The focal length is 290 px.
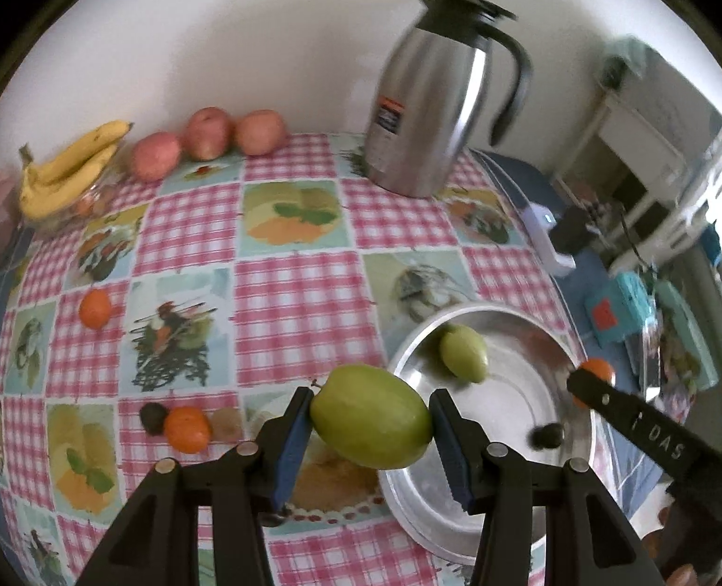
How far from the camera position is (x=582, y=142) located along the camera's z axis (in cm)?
41.5

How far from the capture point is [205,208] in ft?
0.918

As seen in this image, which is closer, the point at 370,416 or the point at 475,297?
the point at 370,416

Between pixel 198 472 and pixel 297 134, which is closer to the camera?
pixel 198 472

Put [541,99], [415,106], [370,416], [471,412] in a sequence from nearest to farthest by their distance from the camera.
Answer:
1. [370,416]
2. [471,412]
3. [415,106]
4. [541,99]

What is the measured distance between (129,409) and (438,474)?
262mm

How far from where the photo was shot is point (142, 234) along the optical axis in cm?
25.1

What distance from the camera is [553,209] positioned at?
0.425m

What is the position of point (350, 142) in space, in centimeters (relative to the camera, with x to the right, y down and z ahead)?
(-1.7, -22.8, 39.4)

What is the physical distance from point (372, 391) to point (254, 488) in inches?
1.95

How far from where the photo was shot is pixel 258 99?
0.325 metres

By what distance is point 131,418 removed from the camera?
0.164 metres

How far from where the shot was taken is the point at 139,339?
0.200 metres

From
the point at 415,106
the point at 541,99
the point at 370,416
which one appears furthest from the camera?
the point at 541,99

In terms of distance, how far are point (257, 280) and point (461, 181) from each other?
0.322 meters

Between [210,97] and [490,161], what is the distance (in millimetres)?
462

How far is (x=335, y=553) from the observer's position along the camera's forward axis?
0.144 meters

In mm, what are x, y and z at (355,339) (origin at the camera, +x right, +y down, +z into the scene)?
(-4, 39, 236)

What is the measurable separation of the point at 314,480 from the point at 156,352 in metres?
0.167

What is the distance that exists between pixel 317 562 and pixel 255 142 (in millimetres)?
441

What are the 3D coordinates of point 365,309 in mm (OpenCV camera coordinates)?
(4, 15, 252)

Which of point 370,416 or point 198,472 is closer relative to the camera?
point 198,472

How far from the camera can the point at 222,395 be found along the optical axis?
0.193 m
